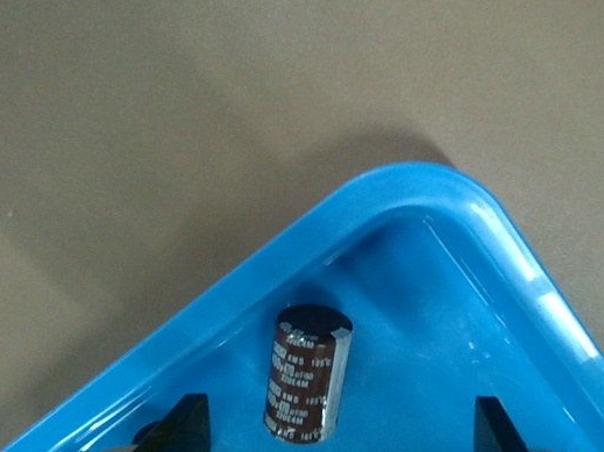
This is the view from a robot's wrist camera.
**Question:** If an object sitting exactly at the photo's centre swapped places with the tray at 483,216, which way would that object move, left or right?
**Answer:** right

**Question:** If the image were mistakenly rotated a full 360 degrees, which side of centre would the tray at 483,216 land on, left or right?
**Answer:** right

